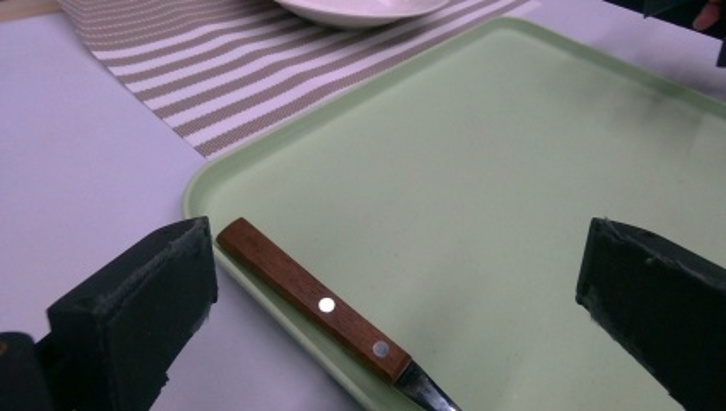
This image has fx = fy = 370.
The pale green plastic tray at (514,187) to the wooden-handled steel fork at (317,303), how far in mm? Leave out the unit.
144
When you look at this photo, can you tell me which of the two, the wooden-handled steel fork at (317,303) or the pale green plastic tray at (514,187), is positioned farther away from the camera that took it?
pale green plastic tray
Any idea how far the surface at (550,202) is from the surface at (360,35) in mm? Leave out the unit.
222
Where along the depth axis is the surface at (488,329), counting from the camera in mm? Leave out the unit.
165
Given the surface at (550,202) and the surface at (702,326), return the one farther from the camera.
surface at (550,202)
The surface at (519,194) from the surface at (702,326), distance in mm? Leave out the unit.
169
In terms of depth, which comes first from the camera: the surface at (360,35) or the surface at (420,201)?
surface at (420,201)
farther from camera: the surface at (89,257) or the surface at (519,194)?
surface at (519,194)
